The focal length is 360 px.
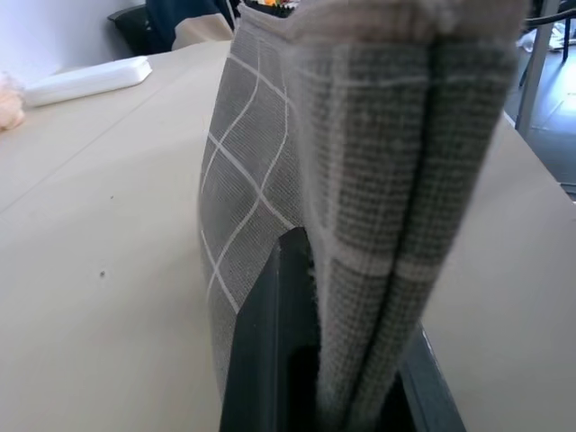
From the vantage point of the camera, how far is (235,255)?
4.50 inches

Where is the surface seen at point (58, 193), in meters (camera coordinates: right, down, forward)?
(-0.200, -0.021, 0.301)

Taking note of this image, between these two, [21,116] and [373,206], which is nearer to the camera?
[373,206]

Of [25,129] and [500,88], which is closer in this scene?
[500,88]

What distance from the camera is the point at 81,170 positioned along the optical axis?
1.082 ft

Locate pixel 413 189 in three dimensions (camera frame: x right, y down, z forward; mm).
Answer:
(18, -4, 51)

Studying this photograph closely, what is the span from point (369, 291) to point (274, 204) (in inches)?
2.03

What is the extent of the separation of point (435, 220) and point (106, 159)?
353mm

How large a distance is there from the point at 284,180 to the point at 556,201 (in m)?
0.179

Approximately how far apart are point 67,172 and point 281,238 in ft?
1.089

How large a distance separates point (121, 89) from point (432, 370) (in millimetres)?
623

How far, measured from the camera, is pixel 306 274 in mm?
68

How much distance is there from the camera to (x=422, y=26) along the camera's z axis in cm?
4.5

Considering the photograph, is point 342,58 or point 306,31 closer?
point 342,58

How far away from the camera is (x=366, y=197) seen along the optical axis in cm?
5.4

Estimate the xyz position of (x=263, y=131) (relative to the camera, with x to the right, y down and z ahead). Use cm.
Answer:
(-0.8, -2.7, 11.1)

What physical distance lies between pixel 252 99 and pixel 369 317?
8.6 cm

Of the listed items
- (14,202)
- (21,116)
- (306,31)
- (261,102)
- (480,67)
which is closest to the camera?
(480,67)

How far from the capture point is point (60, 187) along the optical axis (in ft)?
1.011

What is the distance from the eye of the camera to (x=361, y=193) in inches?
2.12

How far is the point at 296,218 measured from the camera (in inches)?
3.62

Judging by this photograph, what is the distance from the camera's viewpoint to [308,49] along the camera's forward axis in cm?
6.5

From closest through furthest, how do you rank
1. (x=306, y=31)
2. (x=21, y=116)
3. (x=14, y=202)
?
(x=306, y=31) < (x=14, y=202) < (x=21, y=116)
